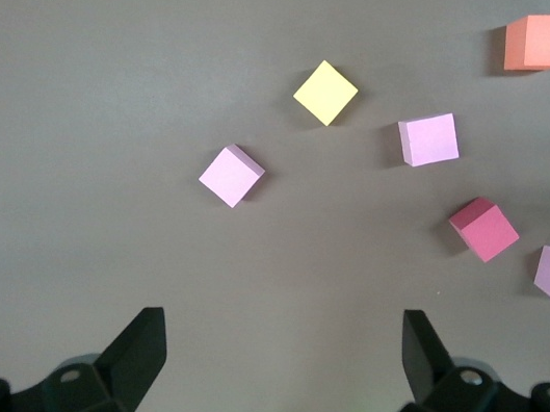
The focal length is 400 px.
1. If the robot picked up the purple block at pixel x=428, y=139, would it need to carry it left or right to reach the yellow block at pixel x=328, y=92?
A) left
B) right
A) left
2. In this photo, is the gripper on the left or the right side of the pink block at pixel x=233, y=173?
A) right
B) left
A) right
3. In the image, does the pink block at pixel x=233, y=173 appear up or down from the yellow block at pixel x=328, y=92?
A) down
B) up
A) down
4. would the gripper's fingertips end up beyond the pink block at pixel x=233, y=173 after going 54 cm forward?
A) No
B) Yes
B) Yes
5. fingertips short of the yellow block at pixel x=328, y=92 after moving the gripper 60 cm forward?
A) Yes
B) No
B) No
